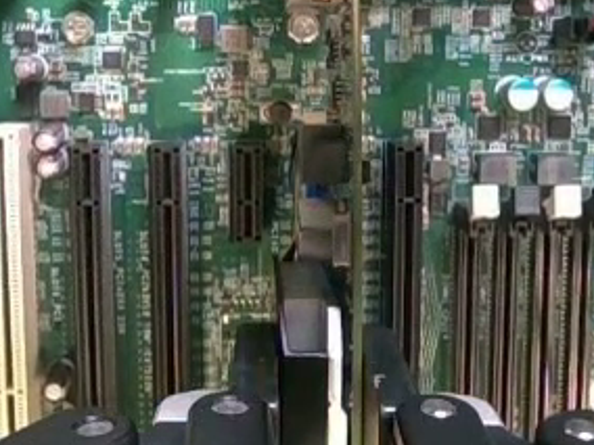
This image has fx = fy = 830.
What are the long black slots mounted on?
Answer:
They are mounted on a green circuit board.
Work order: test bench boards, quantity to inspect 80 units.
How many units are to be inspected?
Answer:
80 units
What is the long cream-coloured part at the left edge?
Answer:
It is an expansion slot for a computer card.
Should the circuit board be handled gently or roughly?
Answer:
Gently
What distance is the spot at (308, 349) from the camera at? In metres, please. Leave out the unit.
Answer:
0.134
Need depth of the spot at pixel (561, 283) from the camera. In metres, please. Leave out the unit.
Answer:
0.226
